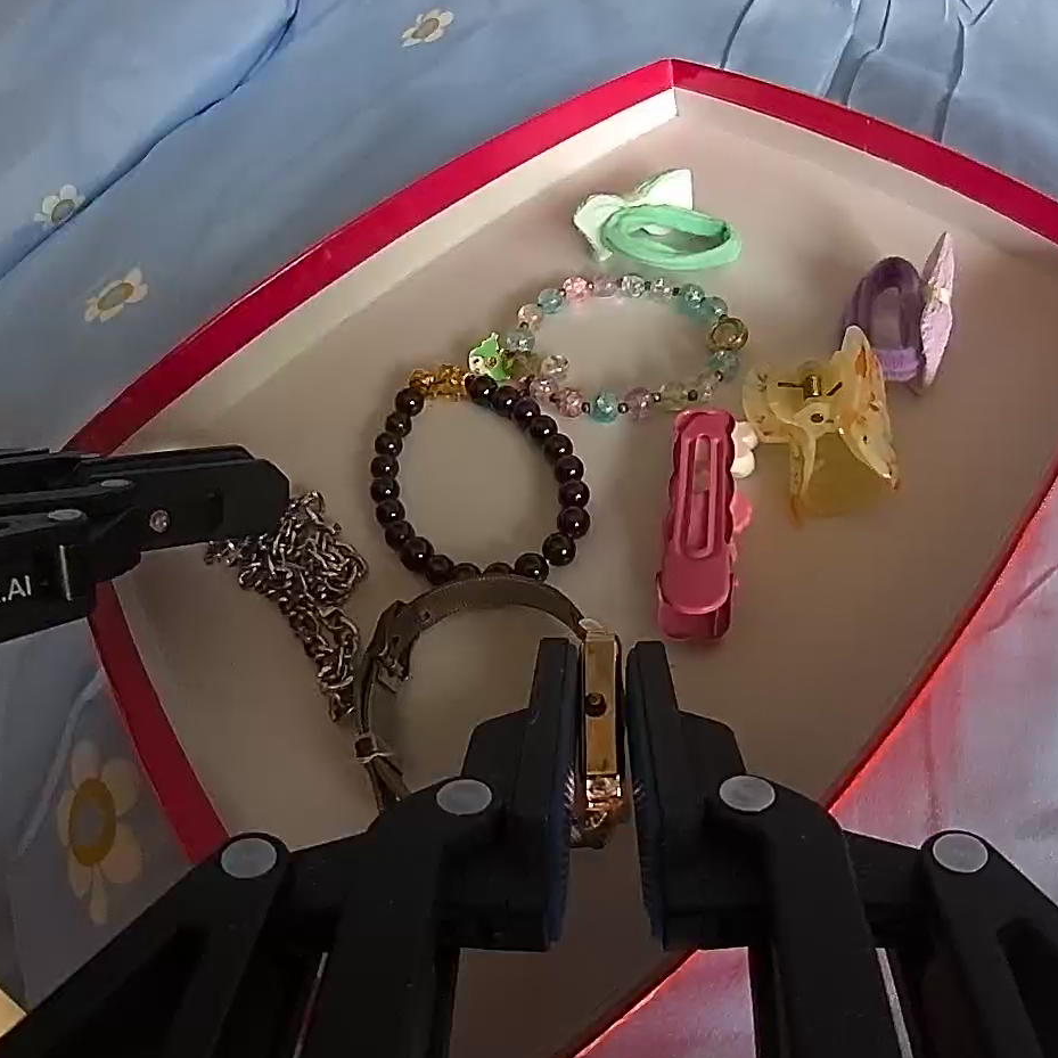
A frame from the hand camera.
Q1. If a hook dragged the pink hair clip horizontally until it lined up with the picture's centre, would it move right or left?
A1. left

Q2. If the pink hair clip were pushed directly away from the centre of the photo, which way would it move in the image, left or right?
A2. right

